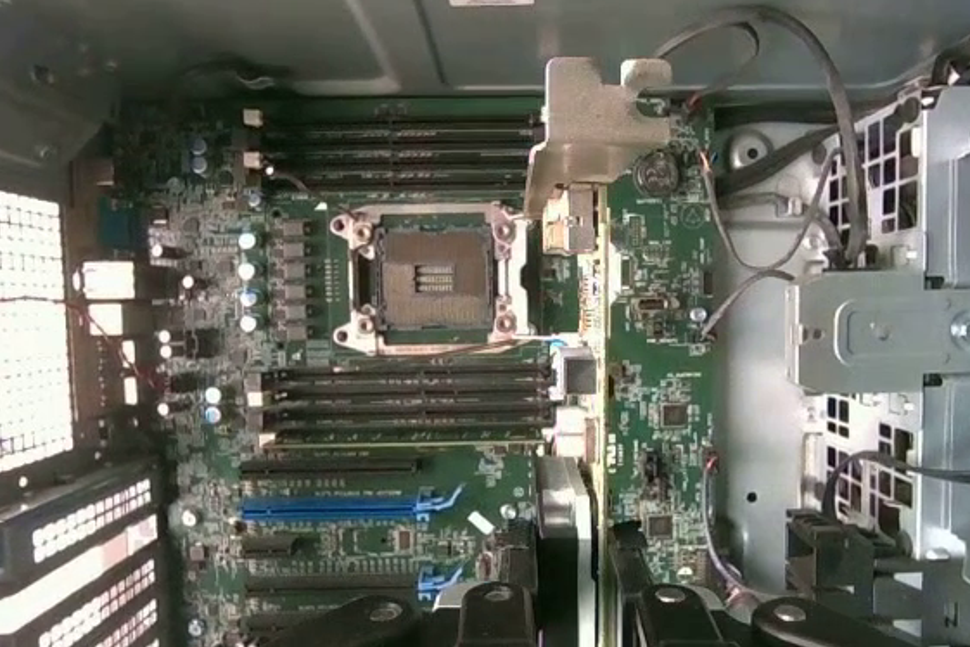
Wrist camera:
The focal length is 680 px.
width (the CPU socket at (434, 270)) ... 8.5cm.
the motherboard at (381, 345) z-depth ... 34.5cm.
